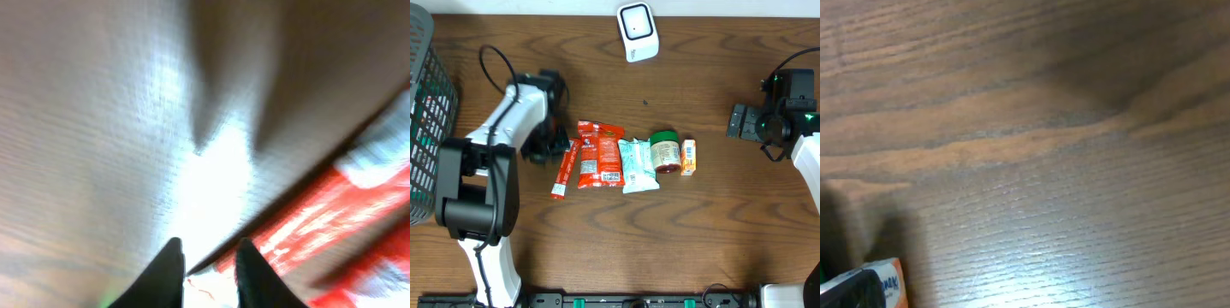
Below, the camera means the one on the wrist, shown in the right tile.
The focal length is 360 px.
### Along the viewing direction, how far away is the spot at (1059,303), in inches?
Maybe 8.3 inches.

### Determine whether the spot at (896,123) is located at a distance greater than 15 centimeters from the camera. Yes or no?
yes

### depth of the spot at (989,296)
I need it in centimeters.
About 21.9 centimeters.

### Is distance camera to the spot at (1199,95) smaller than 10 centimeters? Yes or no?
no

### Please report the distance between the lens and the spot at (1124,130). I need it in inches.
Around 8.1 inches.

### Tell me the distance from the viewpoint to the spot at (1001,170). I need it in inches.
Close to 8.6 inches.

